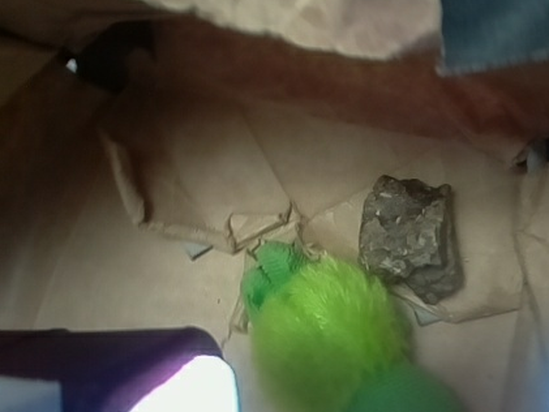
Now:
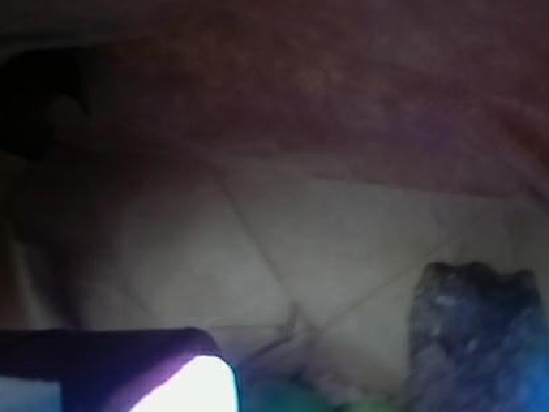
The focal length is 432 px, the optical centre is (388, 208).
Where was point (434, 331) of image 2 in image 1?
[376, 213]
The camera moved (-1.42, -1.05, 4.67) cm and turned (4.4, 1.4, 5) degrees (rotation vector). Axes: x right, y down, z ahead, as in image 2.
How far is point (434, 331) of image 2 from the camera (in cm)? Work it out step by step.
Match in image 1: (376, 213)
Lens distortion: small
Without the rotation = (376, 213) rotated by (-4.4, -1.4, -5) degrees = (367, 248)
Disparity in y = 248 - 331 = -83 px
Pixels from centre = 248 - 208 = 40 px
Depth = (focal length * move down - pixels from centre * move ahead) / disparity = (432 * (-1.05) - 40 * 4.67) / (-83) = (-453.6 - 186.8) / (-83) = -640.4 / (-83) = 7.7 cm
